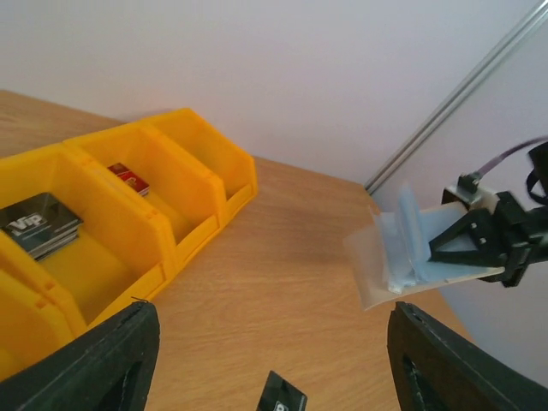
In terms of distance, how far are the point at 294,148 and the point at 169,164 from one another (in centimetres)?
36.9

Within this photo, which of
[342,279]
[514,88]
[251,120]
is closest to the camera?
[342,279]

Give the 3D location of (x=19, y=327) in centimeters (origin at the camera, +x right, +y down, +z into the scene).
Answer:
(-18.5, 9.1, 24.3)

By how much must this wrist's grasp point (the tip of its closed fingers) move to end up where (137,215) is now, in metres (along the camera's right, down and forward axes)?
(-0.136, -0.021, 0.241)

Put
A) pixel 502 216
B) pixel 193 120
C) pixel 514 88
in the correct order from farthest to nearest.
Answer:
pixel 514 88
pixel 193 120
pixel 502 216

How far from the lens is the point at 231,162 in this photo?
0.554 metres

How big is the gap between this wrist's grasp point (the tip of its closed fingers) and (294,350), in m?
0.359

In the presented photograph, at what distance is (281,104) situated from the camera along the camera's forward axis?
2.155 feet

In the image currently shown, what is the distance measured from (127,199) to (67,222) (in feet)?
0.245

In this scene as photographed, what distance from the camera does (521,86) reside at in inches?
28.11

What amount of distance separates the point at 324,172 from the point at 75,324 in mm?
693

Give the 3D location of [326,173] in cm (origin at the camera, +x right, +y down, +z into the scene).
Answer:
(14.3, -7.6, 86.6)

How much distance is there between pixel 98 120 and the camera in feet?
1.731

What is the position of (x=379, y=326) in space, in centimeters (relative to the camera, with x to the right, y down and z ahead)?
(17.7, 20.2, 54.6)

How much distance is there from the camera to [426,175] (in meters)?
0.851

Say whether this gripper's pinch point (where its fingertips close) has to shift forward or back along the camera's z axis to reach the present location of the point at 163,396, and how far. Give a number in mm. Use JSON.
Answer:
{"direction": "forward", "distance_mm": 208}

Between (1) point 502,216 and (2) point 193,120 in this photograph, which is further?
(2) point 193,120

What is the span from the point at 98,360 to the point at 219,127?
0.608m

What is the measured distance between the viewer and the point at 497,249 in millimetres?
340

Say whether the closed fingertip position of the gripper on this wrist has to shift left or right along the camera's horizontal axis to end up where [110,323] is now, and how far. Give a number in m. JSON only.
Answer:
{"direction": "left", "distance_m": 0.037}

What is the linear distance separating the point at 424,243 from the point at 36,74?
0.552 m

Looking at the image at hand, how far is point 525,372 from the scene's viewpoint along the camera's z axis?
64.0cm

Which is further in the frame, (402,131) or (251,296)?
(402,131)

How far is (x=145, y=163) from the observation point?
0.461m

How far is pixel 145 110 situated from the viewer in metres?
0.565

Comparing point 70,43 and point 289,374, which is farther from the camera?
point 70,43

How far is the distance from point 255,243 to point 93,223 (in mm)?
238
